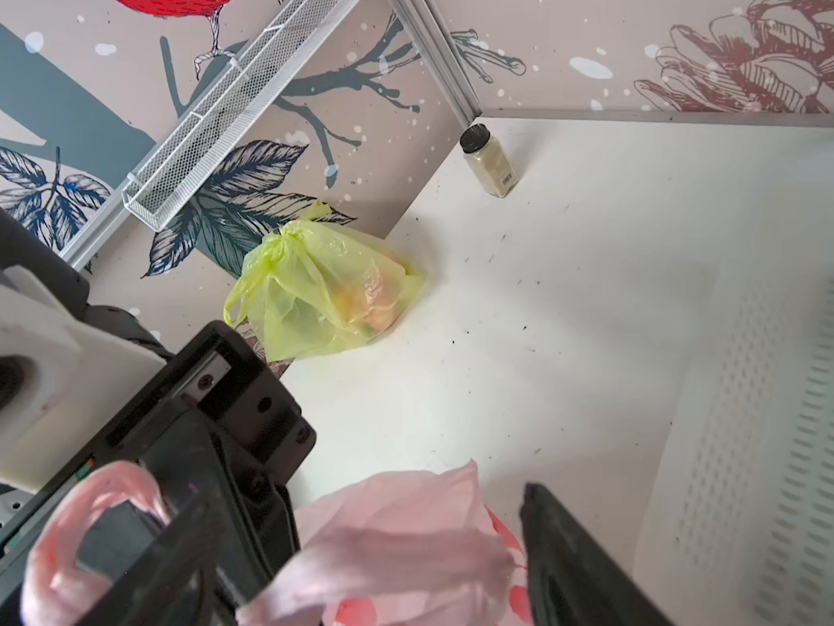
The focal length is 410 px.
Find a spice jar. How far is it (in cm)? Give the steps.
Position in the image: (486, 157)
Opposite edges: (468, 128), (508, 192)
Apparent size = √((508 − 468)² + (192 − 128)²) = 75 px
True size ≈ 11.2 cm
Distance = focal length × true size ÷ apparent size = 410 × 11.2 ÷ 75 = 61.2 cm
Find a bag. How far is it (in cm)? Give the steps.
Position in the image: (323, 291)
Opposite edges: (260, 245), (370, 340)
Apparent size = √((370 − 260)² + (340 − 245)²) = 145 px
True size ≈ 21.0 cm
Distance = focal length × true size ÷ apparent size = 410 × 21.0 ÷ 145 = 59.4 cm
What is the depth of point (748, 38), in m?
0.454
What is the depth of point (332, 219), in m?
0.793
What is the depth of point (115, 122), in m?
0.583
